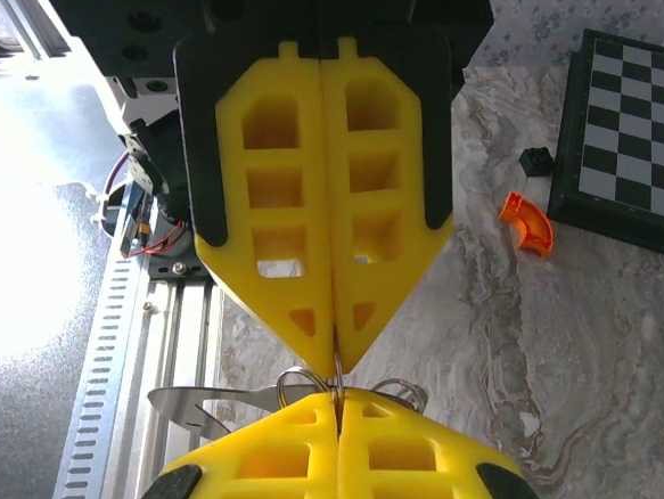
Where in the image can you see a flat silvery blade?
(195, 402)

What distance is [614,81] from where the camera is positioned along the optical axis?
617 mm

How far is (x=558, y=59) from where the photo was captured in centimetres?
75.8

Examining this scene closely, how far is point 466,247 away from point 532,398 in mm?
173

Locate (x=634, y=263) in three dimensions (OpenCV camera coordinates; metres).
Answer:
(0.349, 0.016, 0.507)

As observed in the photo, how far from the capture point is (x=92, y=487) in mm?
377

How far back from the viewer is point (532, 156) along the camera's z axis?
56.8cm

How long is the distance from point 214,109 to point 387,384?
0.378 meters

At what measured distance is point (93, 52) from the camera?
0.333 feet

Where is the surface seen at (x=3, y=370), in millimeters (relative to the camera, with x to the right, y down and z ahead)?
(-316, 117, 426)

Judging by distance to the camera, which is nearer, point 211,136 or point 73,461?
point 211,136

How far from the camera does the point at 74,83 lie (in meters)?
0.639

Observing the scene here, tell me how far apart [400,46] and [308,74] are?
0.061ft

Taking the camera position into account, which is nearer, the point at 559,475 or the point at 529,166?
the point at 559,475

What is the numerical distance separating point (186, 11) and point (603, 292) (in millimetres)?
524

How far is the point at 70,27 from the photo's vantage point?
9.3 cm

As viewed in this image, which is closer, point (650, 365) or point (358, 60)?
point (358, 60)

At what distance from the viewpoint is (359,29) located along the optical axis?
8.3 centimetres
